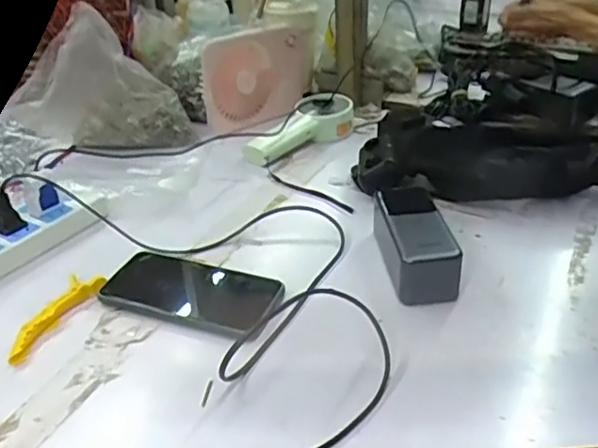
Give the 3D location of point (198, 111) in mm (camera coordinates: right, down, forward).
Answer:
(-145, -161, 876)

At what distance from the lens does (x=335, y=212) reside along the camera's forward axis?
2.172 feet

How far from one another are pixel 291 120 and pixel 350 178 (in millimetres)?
132

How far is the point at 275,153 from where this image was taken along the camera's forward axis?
0.771 meters

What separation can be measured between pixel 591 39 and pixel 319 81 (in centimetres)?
54.0

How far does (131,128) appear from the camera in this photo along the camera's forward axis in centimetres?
81.1

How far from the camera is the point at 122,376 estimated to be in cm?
48.2

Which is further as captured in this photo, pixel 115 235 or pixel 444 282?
pixel 115 235

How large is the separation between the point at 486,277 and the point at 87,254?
381 millimetres

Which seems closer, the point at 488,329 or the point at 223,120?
the point at 488,329

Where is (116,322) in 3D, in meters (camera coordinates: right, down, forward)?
(-0.160, 0.086, 0.534)

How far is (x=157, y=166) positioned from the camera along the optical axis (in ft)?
2.525

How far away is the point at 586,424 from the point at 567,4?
2.634 ft

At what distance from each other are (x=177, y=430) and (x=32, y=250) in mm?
266

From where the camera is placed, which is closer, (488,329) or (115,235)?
(488,329)

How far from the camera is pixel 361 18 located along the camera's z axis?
0.847 meters

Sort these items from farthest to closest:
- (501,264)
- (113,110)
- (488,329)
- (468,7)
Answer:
(468,7) > (113,110) > (501,264) > (488,329)

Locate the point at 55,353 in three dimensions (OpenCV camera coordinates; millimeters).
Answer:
(-203, 108, 507)

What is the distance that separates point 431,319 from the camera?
1.715ft

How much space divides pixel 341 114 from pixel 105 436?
53.5 centimetres

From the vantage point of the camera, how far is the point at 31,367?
0.495m

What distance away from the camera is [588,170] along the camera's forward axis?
2.304 feet

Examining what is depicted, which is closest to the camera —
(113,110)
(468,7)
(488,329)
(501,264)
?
(488,329)
